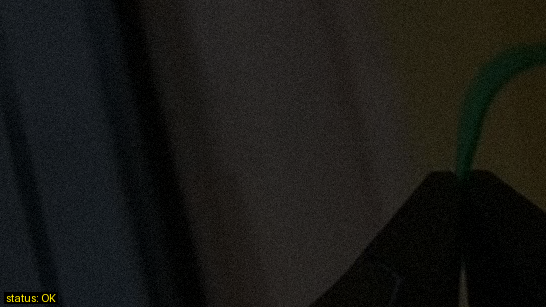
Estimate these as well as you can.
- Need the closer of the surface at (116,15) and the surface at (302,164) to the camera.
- the surface at (302,164)
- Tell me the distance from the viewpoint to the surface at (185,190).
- approximately 11.6 in
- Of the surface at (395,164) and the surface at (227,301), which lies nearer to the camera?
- the surface at (395,164)
